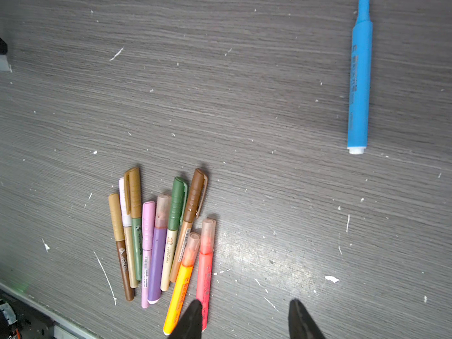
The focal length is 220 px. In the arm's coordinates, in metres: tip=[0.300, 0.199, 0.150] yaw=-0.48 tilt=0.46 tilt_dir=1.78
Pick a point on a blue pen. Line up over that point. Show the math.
Blue pen: at (360, 85)
Where the gripper would land: (292, 223)
Offset right in the picture ≈ 0.055 m
Offset up in the picture ≈ 0.120 m
Picture right, in the arm's axes = (cos(yaw), sin(yaw)) = (cos(-0.48), sin(-0.48)) = (0.887, -0.462)
Picture up, in the arm's axes = (-sin(yaw), cos(yaw)) = (0.462, 0.887)
Move = offset right · picture right + offset up · picture up = 0.055 · (0.887, -0.462) + 0.120 · (0.462, 0.887) = (0.104, 0.081) m
Target = tip + move = (0.300, 0.199) + (0.104, 0.081) = (0.404, 0.280) m
Length of the move = √(0.104² + 0.081²) = 0.132 m
Lined up to begin with (within 0.02 m)? 0.132 ≥ 0.02, so no
